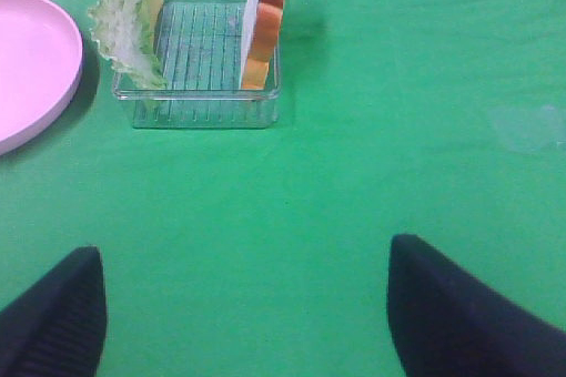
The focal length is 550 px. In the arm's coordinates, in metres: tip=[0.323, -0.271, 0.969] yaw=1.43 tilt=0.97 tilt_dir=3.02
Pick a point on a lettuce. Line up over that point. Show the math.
Lettuce: pixel (121, 33)
Spot straight below the gripper: below the image
Gap right in the image: about -0.092 m
Gap up in the image: about 0.275 m
Image right, in the arm's axes = (cos(yaw), sin(yaw)) = (cos(1.43), sin(1.43)) = (0.140, 0.990)
Image up, in the arm's axes = (-sin(yaw), cos(yaw)) = (-0.990, 0.140)
Move = gap right * image right + gap up * image up = -0.092 * (0.140, 0.990) + 0.275 * (-0.990, 0.140) = (-0.285, -0.053) m
Target = tip + move = (0.323, -0.271) + (-0.285, -0.053) = (0.038, -0.324) m
Length of the move = sqrt((-0.285)^2 + (-0.053)^2) = 0.290 m
Lined up before the move (within 0.02 m)? 0.290 >= 0.02, so no
